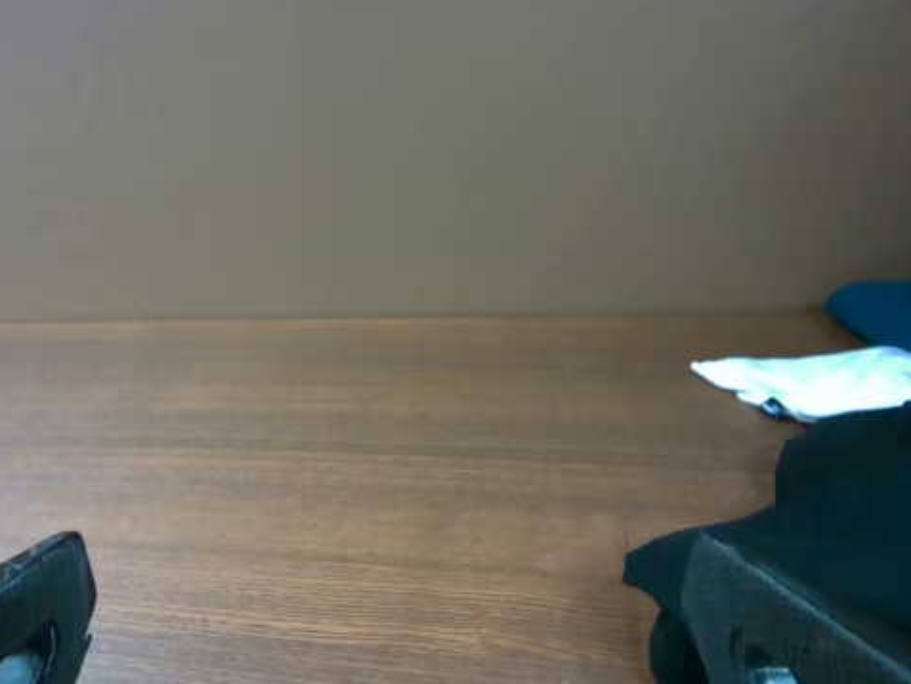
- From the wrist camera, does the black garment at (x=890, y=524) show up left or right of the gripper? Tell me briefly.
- My answer: right.
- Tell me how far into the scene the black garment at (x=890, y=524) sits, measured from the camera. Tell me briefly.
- About 11.2in.
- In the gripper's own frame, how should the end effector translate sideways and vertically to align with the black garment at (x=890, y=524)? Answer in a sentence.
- The gripper should go 8.9in right and 5.0in down.
